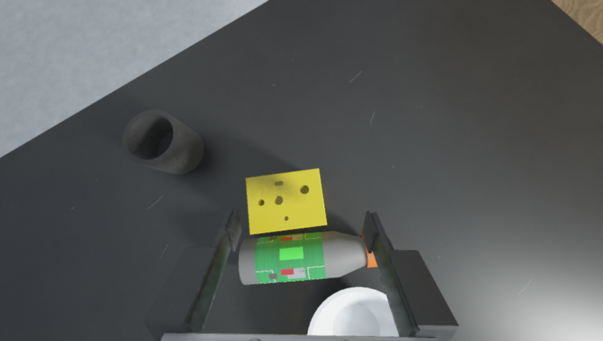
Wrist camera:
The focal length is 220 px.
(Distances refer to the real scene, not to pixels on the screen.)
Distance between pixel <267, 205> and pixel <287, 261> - 5.4 centimeters
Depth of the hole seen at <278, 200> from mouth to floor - 0.7 centimeters
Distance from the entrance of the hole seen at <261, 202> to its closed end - 1.1 centimeters
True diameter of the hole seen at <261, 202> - 0.6 centimeters
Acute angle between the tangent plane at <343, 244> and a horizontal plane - 35°
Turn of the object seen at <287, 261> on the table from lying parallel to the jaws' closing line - 6°
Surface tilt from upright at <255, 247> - 48°
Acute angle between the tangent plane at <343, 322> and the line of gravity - 90°
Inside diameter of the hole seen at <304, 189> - 0.8 centimeters
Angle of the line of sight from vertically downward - 12°
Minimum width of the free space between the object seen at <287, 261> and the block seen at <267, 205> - 0.6 centimeters
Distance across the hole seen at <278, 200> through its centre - 0.8 centimeters
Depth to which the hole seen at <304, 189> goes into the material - 1.0 centimeters
